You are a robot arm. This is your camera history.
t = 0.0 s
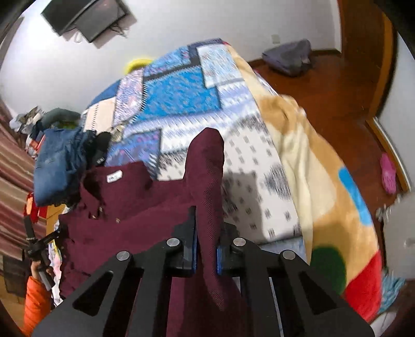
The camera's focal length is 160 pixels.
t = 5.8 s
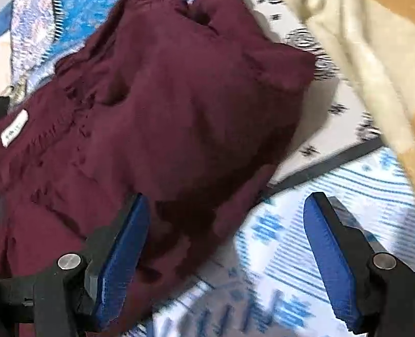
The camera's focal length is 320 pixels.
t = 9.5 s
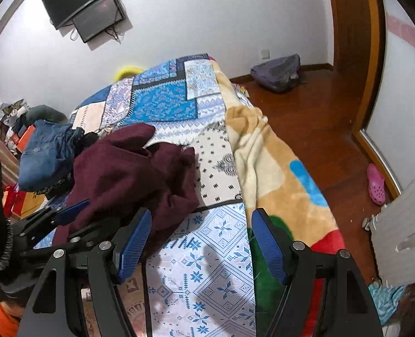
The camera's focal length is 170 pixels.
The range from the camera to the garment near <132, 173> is 0.149 meters.
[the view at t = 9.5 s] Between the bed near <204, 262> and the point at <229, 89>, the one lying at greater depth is the point at <229, 89>.
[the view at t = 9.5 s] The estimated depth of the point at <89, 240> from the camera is 0.110 meters.
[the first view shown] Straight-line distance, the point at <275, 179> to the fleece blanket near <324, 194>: 0.075 meters.
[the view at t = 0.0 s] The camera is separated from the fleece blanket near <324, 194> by 0.163 meters.
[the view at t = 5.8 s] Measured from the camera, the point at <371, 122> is 0.121 meters away.
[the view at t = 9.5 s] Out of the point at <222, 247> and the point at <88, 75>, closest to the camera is the point at <222, 247>.
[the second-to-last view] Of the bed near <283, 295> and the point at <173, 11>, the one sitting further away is the point at <173, 11>.
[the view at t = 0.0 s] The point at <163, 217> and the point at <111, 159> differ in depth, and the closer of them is the point at <163, 217>.
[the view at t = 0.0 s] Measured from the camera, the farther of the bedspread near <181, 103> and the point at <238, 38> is the point at <238, 38>.
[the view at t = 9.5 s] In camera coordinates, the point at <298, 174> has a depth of 0.260 meters.
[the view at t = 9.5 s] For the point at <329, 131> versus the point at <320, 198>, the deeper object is the point at <329, 131>.
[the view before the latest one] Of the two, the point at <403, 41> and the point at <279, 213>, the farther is the point at <403, 41>.
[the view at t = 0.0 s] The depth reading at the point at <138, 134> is 0.372 meters.
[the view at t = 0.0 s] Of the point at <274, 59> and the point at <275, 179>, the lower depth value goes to the point at <275, 179>.
